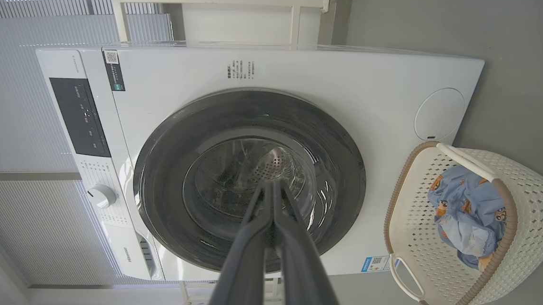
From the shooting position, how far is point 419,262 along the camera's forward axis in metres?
0.494

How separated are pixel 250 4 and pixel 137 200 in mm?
959

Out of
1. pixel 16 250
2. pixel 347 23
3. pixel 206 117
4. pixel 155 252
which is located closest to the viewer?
pixel 206 117

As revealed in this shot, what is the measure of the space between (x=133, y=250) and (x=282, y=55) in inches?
21.94

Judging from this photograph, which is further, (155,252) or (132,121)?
(155,252)

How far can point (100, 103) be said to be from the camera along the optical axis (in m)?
0.388

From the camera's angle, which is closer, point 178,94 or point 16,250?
point 178,94

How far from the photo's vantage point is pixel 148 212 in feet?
1.501

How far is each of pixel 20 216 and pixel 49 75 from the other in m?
1.622

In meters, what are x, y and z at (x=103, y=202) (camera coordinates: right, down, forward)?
(-0.347, 0.104, 0.474)

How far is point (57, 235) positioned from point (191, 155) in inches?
65.83

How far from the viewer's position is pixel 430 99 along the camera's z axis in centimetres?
43.8

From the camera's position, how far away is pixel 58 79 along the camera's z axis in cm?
36.7

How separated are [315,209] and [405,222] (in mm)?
206

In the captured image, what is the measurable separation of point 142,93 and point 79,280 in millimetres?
1988

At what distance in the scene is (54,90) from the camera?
0.375 meters

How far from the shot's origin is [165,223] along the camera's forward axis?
0.483m

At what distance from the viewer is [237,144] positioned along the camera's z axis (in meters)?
0.486

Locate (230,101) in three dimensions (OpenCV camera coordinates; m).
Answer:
(-0.063, -0.078, 0.361)

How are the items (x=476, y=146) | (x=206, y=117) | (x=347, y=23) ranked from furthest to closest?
(x=347, y=23) > (x=476, y=146) > (x=206, y=117)

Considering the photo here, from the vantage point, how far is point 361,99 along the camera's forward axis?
0.425 metres

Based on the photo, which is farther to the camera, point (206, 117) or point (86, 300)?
point (86, 300)

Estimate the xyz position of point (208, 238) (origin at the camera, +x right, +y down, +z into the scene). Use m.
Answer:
(-0.146, 0.200, 0.550)
